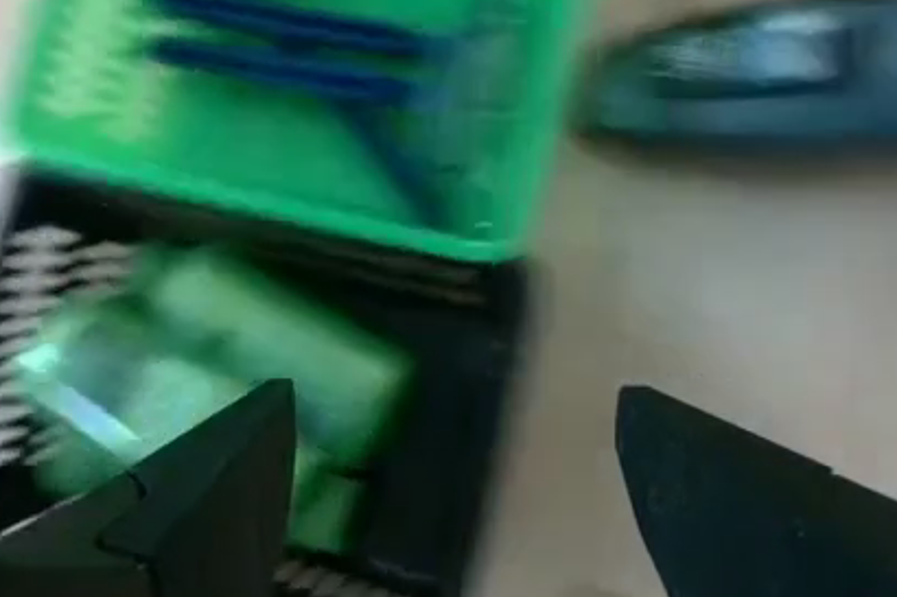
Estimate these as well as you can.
Identify the direction, left or right, in which the green tray located at (x=200, y=138) must move to be horizontally centred in the picture.

right

is the gripper on target to within 5 centimetres relative to the black tray located at (x=443, y=307)?

yes

which way does the green tray located at (x=200, y=138) move in the image to get to the black tray located at (x=443, y=307), up or down?

down

